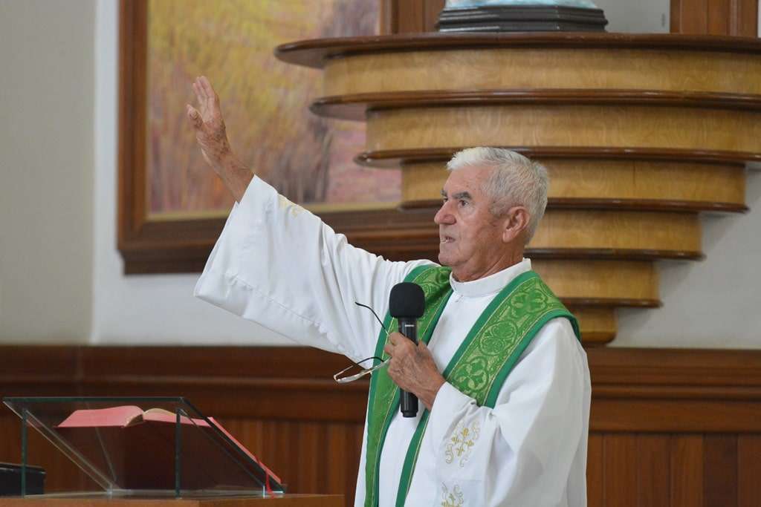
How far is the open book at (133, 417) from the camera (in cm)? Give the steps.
Endpoints: (58, 424), (209, 424)
Real size ≈ 33.1 cm
Size in pixels = 209 - 58 = 151 px
Focal length ≈ 2750 px
Distance = focal length · real size / size in pixels = 2750 · 33.1 / 151 = 602.8 cm
